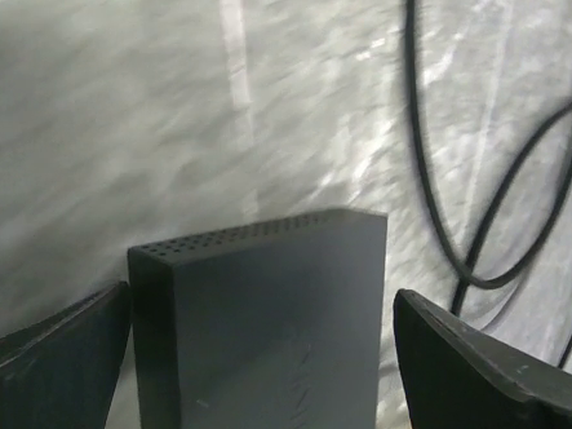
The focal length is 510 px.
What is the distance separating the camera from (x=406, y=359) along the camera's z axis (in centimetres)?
13.1

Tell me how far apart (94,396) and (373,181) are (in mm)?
155

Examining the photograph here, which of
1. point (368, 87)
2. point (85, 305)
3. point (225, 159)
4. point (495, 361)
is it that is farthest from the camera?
point (368, 87)

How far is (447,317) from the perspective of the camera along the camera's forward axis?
0.12 meters

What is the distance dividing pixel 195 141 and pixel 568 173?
1.155ft

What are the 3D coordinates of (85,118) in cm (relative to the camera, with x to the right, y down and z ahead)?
(-5.4, -2.6, 13.7)

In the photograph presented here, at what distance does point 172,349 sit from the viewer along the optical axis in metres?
0.14

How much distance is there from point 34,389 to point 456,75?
250 millimetres

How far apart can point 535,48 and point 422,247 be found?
0.17 meters

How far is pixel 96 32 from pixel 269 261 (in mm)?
81

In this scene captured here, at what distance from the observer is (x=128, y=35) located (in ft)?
0.47

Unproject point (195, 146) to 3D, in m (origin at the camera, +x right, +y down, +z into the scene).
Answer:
(-0.029, -0.022, 0.163)

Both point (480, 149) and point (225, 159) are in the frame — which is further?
point (480, 149)

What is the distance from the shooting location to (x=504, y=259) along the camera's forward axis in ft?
1.17

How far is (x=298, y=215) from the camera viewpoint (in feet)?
0.65

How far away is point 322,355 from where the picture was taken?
0.18 meters

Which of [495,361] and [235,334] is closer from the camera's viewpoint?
[495,361]

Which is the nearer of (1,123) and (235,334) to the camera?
(1,123)

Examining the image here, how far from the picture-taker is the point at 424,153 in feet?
0.83

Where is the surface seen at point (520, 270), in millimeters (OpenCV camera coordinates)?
(171, 41, 368)

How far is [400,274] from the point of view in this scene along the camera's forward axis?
0.860 feet

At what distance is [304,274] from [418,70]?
0.13 m

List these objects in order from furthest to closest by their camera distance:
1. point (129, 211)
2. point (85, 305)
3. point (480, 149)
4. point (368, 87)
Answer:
point (480, 149) > point (368, 87) > point (129, 211) > point (85, 305)
